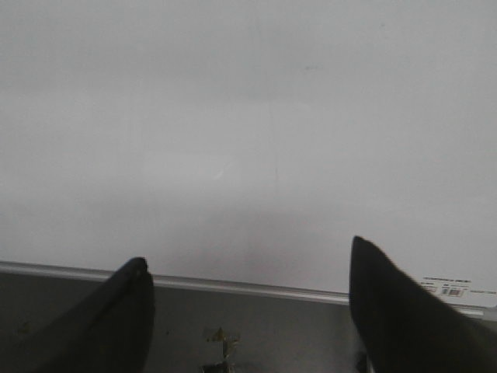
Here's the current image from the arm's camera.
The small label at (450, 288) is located 35.0 centimetres from the end effector's fingertips.
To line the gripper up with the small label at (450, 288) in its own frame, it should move 20.2 centimetres to the right and 17.1 centimetres down.
